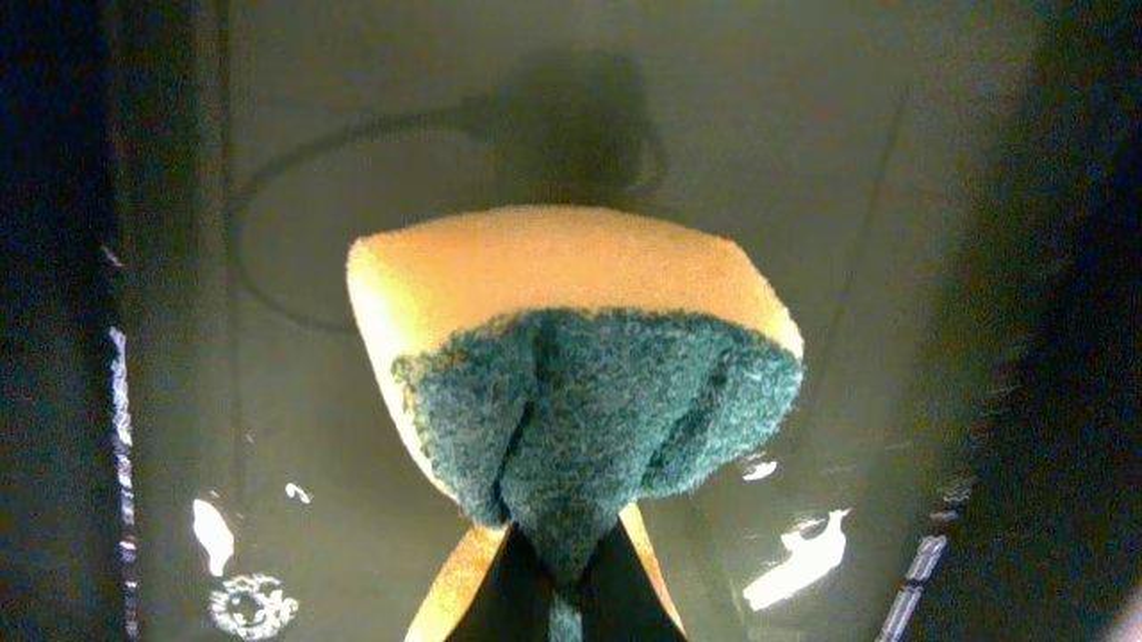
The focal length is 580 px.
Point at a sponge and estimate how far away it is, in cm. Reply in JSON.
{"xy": [580, 332], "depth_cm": 7.3}
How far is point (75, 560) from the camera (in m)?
0.113
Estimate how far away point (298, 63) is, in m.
0.100
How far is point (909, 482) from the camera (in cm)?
12.8
